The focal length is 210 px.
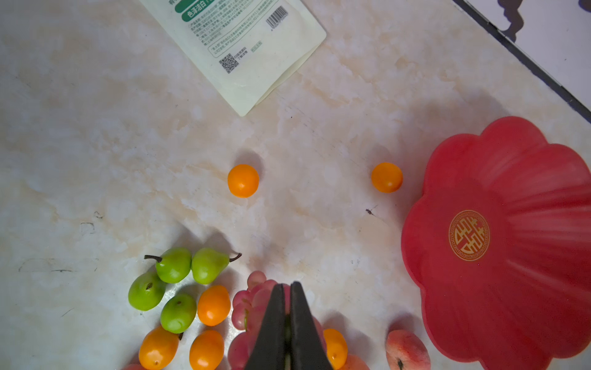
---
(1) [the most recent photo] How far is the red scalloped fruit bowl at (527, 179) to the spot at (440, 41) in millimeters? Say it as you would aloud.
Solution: one hundred ninety-four millimetres
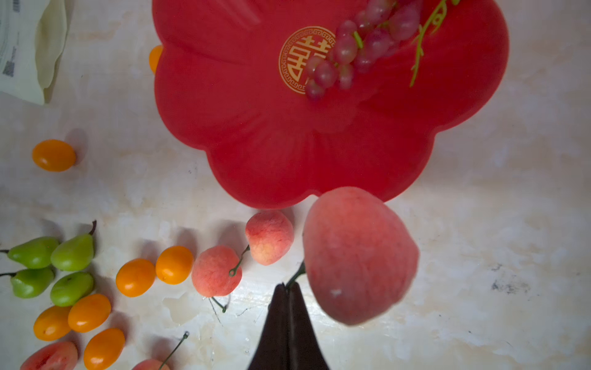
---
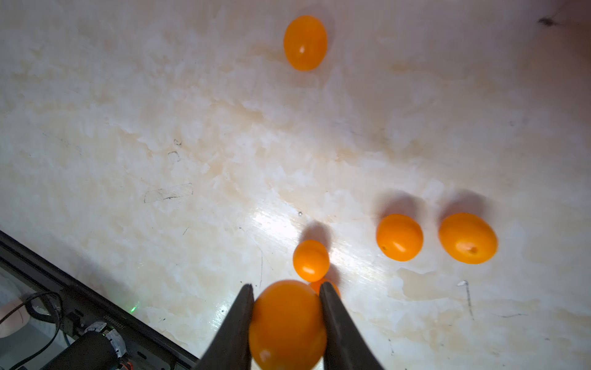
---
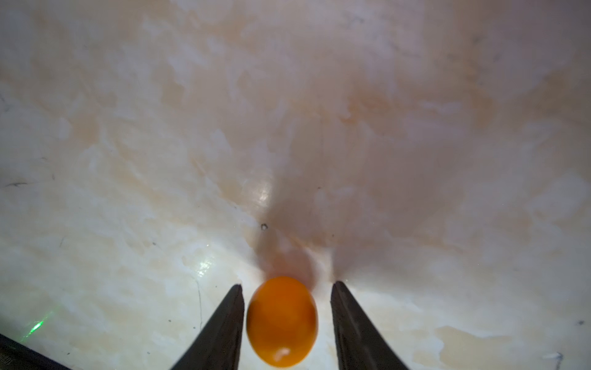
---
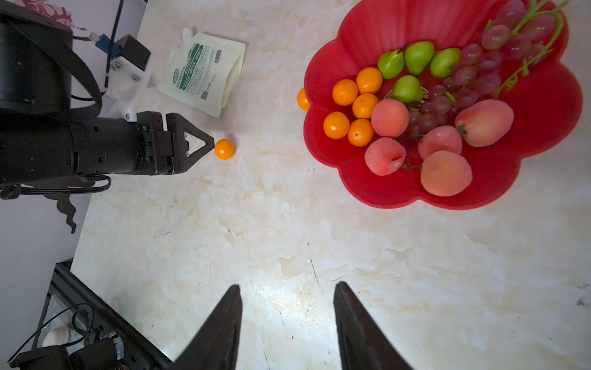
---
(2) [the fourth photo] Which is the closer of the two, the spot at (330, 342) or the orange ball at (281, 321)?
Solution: the orange ball at (281, 321)
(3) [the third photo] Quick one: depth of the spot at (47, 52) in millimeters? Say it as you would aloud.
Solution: two hundred thirty-five millimetres
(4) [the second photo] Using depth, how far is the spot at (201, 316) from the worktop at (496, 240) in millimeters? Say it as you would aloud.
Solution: two hundred seventy-seven millimetres
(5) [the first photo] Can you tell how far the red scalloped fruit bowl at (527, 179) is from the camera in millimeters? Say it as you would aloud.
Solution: two hundred fifty-three millimetres
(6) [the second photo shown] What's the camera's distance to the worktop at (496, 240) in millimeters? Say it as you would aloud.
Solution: one hundred seventy millimetres
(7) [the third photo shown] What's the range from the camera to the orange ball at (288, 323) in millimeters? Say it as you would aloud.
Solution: seventy-six millimetres
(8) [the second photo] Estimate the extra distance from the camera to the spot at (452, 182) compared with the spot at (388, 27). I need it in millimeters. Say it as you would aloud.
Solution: thirty-one millimetres
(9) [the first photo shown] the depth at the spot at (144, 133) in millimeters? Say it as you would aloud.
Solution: two hundred twenty-three millimetres
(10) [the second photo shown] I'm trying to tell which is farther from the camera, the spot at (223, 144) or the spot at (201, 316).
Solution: the spot at (201, 316)
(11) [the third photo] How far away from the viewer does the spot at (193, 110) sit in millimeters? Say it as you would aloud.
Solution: two hundred three millimetres
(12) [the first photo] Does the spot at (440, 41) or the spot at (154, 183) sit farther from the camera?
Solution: the spot at (440, 41)
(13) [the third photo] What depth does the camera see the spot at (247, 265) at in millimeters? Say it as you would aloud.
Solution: two hundred twenty-one millimetres
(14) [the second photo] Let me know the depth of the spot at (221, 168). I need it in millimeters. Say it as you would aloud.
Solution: one hundred sixty millimetres
